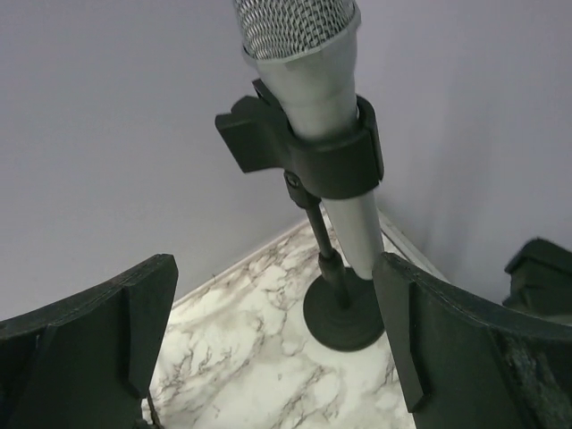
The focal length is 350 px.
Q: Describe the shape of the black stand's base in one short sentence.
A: The base of the black stand is round and flat, like a disc.
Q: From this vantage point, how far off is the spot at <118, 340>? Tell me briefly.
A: The spot at <118, 340> lies at roughly 99 mm from the camera.
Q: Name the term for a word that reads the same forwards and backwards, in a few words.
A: A palindrome
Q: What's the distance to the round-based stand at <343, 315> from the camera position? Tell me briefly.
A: The range from the camera to the round-based stand at <343, 315> is 439 mm.
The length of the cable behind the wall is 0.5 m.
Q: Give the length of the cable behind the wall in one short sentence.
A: The cable behind the wall is 0.5 m long.
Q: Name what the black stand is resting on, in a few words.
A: A white marble-patterned surface
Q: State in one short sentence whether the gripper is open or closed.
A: The gripper is open, with a wide gap between its two black fingers.
